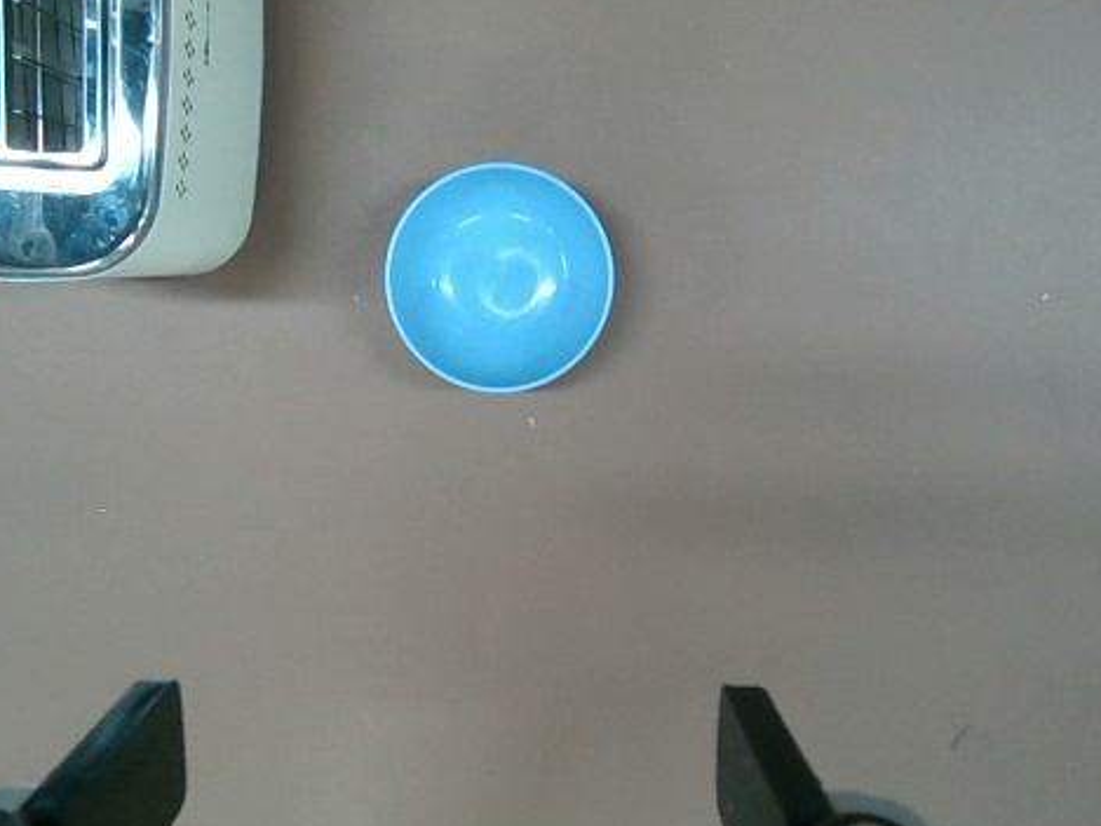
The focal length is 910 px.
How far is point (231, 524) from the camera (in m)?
0.614
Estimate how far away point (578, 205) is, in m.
0.546
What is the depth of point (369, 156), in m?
0.581
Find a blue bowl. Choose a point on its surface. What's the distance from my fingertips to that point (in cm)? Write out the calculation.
Where the fingertips would meet: at (450, 741), depth ≈ 16.4 cm
Blue bowl: at (496, 263), depth ≈ 57.3 cm
Ahead = object depth - fingertip depth = 57.3 - 16.4 = 40.9 cm
Right of the fingertips ≈ 0.3 cm
Down from the fingertips ≈ -14.6 cm
Total distance = √(ahead² + right² + down²) = √(40.9² + 0.3² + (-14.6)²) = 43.4 cm
